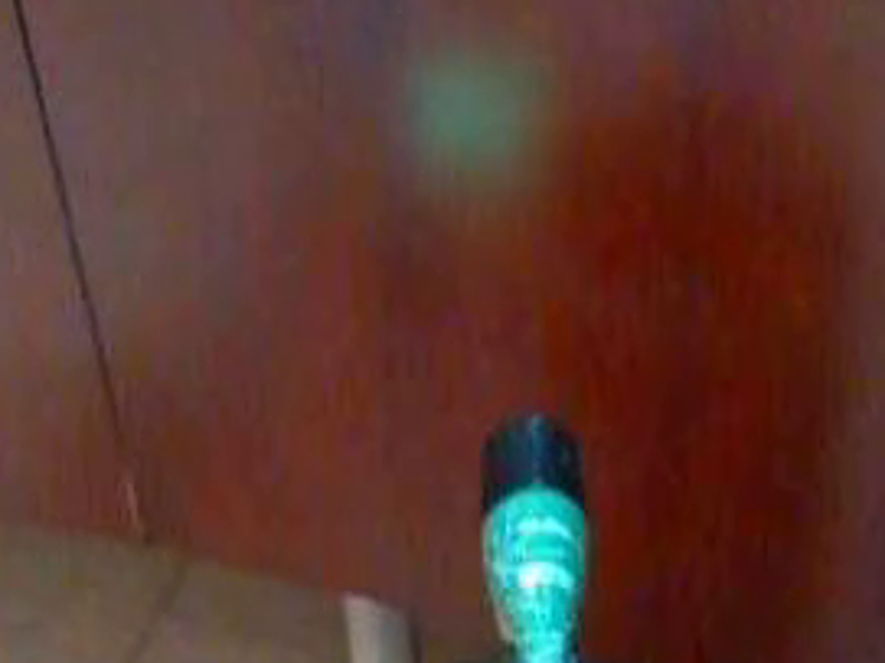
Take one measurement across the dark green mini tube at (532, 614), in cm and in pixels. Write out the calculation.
Real span ≈ 1.7 cm
Opposite edges: (498, 614), (582, 614)
Apparent span = 582 - 498 = 84 px
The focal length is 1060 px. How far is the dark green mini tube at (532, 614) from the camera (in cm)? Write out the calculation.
Distance from the camera = focal length * real span / apparent span = 1060 * 1.7 / 84 = 21.5 cm
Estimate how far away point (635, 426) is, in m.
0.495
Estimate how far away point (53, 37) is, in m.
0.493
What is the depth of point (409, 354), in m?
0.515
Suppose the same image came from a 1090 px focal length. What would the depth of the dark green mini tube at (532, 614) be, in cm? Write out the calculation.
Distance from the camera = focal length * real span / apparent span = 1090 * 1.7 / 84 = 22.1 cm
